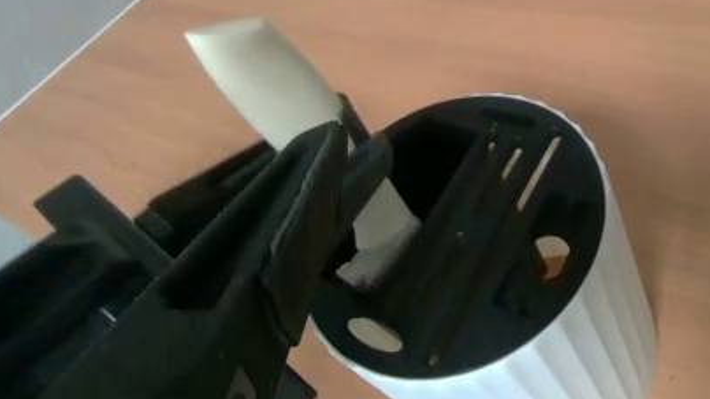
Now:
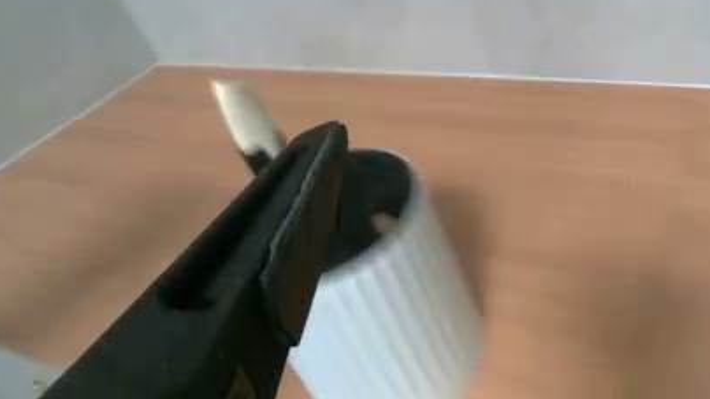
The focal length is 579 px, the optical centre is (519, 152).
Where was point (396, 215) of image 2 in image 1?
[581, 234]
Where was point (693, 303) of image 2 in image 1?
out of view
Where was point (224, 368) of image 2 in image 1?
on the gripper
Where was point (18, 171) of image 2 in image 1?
[98, 56]
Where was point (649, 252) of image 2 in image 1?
out of view
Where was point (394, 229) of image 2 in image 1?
[582, 264]
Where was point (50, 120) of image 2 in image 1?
out of view
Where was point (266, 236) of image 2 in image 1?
on the gripper
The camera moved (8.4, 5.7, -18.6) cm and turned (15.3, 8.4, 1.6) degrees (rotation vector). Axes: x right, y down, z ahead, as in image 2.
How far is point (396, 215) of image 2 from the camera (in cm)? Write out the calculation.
Match in image 1: (581, 234)
Lens distortion: small
Corrected for the turn = (581, 234) rotated by (-15.3, -8.4, -1.6) degrees = (502, 401)
Parallax in y = 401 - 215 = 186 px
Pixels from centre = 401 - 152 = 249 px
Depth = (focal length × move down - pixels from centre × move ahead) / parallax = (579 × 5.7 - 249 × (-18.6)) / 186 = (3300.3 - (-4631.4)) / 186 = 7931.7 / 186 = 42.6 cm
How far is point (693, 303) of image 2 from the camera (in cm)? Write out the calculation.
Match in image 1: out of view, so can't triangulate
Depth by eye ≈ 52.5 cm
